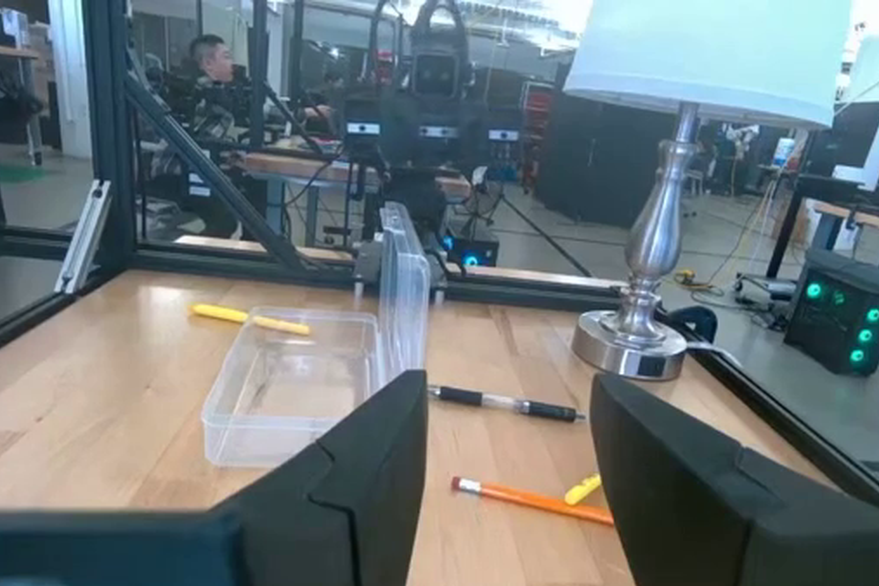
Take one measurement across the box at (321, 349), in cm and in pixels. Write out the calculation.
Actual span ≈ 18.6 cm
Opposite edges: (204, 441), (428, 267)
Span in the image = √((428 − 204)² + (441 − 267)²) = 284 px
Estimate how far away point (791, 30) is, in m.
0.477
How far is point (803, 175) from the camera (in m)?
3.351
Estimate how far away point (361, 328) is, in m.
0.610
